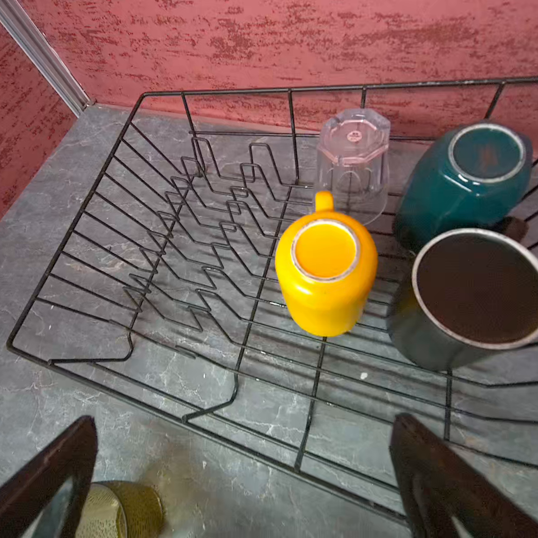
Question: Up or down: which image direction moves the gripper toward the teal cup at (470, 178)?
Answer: up

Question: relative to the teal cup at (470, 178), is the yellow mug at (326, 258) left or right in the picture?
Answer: left

